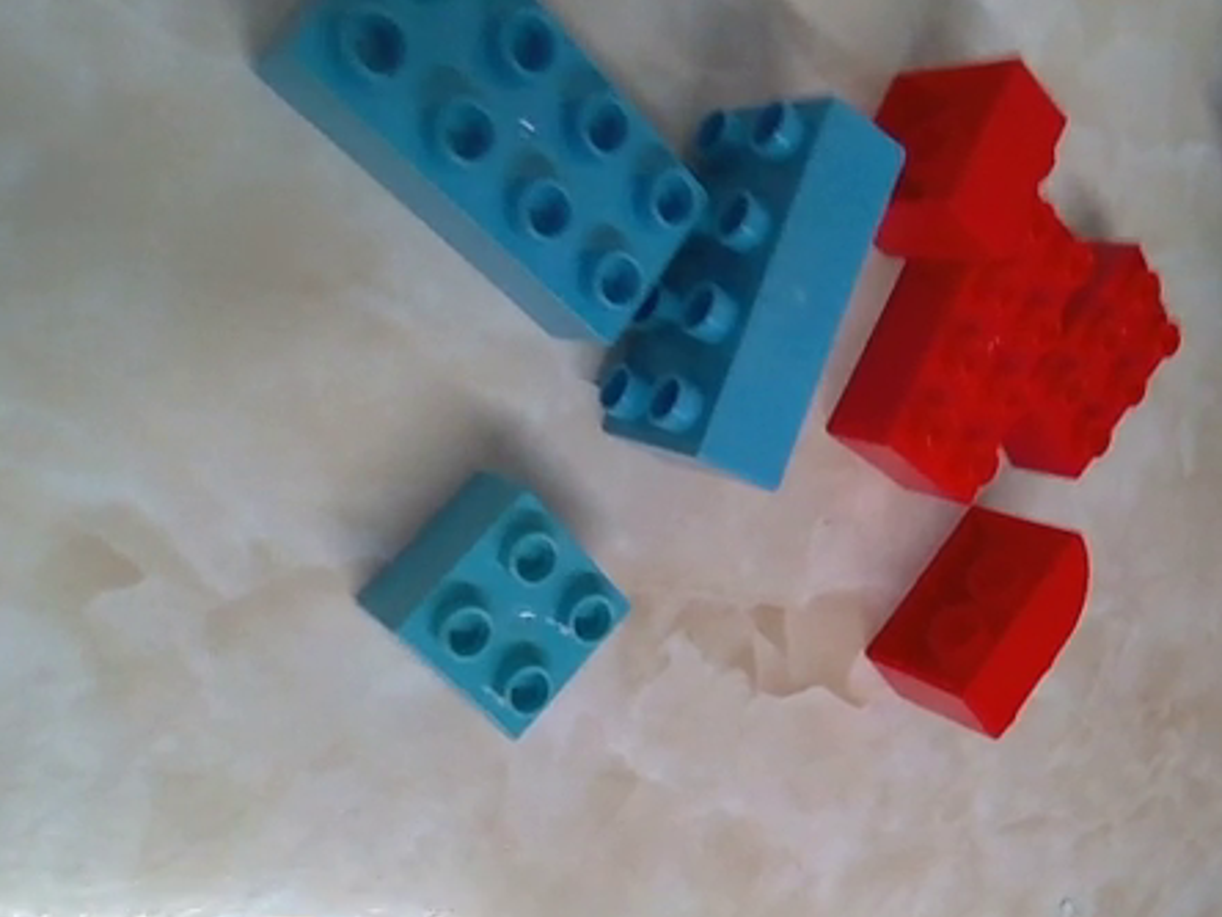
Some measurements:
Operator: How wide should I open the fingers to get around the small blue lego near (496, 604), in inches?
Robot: Looks like 1.4in.
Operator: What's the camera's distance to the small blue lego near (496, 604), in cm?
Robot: It's about 17.8cm away.
